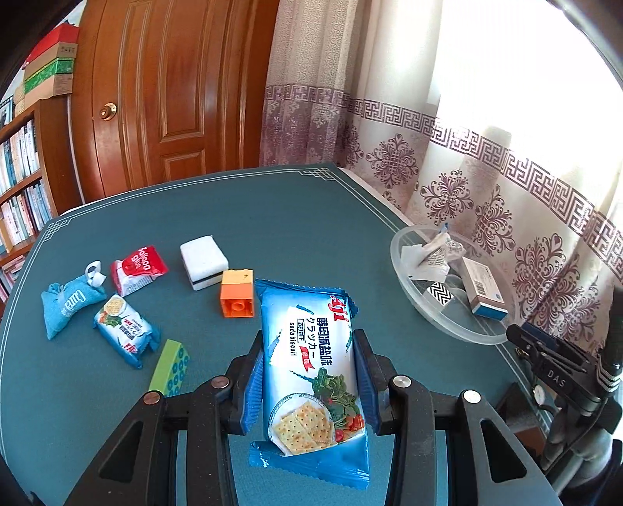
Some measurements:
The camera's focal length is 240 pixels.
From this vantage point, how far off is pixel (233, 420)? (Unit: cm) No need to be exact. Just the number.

6

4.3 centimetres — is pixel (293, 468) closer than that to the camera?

no

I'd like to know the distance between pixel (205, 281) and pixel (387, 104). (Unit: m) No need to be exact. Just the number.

0.51

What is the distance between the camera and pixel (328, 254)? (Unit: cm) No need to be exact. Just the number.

33

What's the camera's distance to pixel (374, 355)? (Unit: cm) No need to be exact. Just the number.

9

